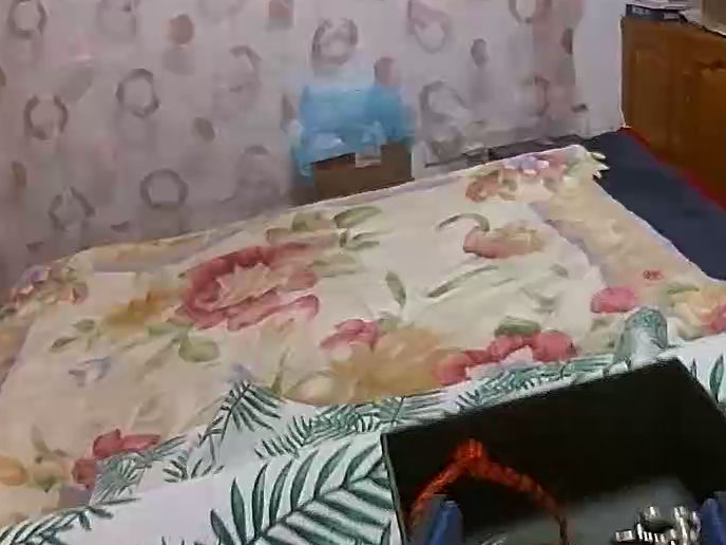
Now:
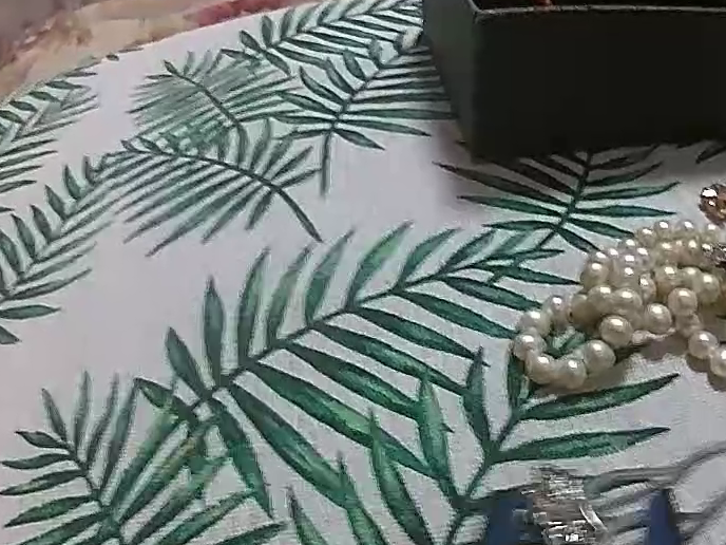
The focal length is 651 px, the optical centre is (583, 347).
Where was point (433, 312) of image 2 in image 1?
out of view
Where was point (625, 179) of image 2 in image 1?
out of view
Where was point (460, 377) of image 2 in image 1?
out of view
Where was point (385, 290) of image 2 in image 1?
out of view
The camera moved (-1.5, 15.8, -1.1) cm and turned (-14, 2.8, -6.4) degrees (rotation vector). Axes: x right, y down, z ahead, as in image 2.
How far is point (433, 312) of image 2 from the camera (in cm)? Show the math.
Same point in image 1: out of view, so can't triangulate
Depth ≈ 17.2 cm
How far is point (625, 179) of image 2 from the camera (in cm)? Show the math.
Same point in image 1: out of view, so can't triangulate
Depth ≈ 22.0 cm
